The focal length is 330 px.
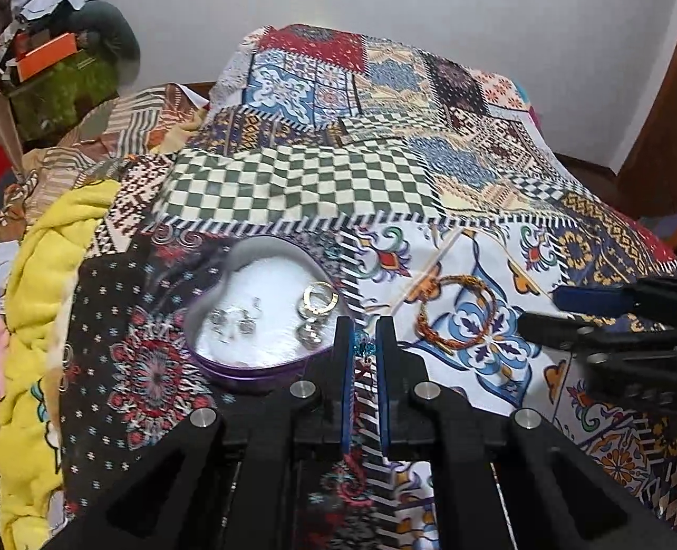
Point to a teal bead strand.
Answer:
[362,344]

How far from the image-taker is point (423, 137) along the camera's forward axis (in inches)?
15.10

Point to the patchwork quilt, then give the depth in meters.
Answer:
[313, 180], 0.277 meters

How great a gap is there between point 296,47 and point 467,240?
0.561m

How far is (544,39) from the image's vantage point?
3.380 ft

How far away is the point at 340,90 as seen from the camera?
549 millimetres

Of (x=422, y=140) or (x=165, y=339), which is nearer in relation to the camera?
(x=165, y=339)

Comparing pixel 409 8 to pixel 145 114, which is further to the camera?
pixel 409 8

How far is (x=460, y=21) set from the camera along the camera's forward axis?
103.8 cm

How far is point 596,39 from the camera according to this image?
3.093ft

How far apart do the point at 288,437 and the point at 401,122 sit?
1.653 feet

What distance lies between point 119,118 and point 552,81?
1946mm

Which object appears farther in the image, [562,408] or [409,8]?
[409,8]

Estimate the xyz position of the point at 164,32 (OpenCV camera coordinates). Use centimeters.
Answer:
(-84.1, -106.6, 101.1)

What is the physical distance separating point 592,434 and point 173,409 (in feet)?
0.929

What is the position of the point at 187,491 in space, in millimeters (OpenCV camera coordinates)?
(-31, 43, 48)

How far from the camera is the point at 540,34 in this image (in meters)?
1.013

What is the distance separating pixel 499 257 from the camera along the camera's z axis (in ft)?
0.790

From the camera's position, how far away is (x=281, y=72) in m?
0.493

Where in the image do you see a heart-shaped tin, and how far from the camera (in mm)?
[260, 369], 159 mm
